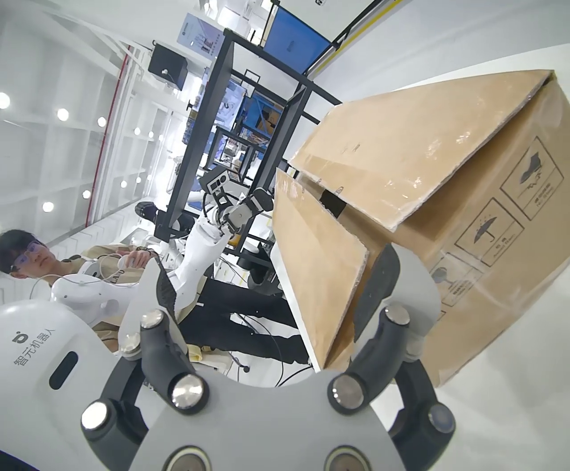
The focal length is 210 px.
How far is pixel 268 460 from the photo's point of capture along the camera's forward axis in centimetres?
4.7

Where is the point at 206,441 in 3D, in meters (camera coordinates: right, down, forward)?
(-0.016, 0.045, 0.049)

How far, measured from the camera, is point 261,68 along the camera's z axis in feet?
13.53

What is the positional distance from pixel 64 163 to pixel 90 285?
16.380 feet

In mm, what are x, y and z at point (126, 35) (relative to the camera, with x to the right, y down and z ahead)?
(-2218, -3037, 2824)

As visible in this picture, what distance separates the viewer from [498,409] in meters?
0.18

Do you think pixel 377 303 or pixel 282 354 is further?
pixel 282 354

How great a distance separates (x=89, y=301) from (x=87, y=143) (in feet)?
17.41

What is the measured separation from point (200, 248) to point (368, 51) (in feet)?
9.34

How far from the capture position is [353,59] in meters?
2.44

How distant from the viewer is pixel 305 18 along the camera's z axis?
2809mm

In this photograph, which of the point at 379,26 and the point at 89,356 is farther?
the point at 379,26

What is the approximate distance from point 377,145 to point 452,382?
257 millimetres

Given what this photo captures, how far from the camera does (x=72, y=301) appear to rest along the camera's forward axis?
46.9 centimetres

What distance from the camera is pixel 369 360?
6.5 centimetres

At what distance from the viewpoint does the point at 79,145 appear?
153.01 inches

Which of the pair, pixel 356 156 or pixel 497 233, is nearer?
pixel 497 233

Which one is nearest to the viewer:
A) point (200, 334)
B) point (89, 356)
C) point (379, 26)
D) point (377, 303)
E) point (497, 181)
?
point (377, 303)

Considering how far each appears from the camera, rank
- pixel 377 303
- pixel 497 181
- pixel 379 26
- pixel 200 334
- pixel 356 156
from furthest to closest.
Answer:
1. pixel 379 26
2. pixel 200 334
3. pixel 356 156
4. pixel 497 181
5. pixel 377 303

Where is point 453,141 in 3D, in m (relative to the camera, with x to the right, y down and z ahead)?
(0.106, -0.061, 0.122)

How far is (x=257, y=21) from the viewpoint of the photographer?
386.3 cm

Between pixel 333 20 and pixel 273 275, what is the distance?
350.7cm

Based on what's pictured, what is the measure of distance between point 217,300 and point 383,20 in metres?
3.16
